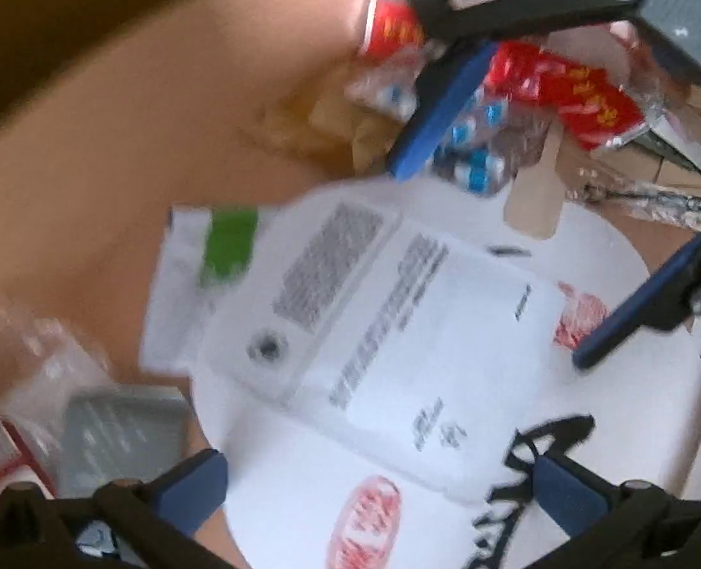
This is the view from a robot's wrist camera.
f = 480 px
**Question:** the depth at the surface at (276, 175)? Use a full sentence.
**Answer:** From where the picture was taken, the surface at (276, 175) is about 22.3 cm away.

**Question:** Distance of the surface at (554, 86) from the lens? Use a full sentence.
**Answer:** The camera is separated from the surface at (554, 86) by 22.3 cm.

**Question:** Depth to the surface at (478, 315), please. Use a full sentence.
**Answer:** From the viewpoint of this photo, the surface at (478, 315) is 17.3 cm away.

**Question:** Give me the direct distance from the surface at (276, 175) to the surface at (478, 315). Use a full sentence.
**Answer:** The Euclidean distance from the surface at (276, 175) to the surface at (478, 315) measures 11.6 cm.

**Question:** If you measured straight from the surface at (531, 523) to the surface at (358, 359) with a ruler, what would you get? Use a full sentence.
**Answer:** distance from the surface at (531, 523) to the surface at (358, 359) is roughly 8.3 cm

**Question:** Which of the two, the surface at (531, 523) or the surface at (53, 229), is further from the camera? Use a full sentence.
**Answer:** In terms of distance to the camera, between the surface at (531, 523) and the surface at (53, 229) the larger belongs to the surface at (53, 229).

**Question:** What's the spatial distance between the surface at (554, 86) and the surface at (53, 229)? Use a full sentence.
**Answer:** The 3D distance between the surface at (554, 86) and the surface at (53, 229) comes to 25.2 cm.

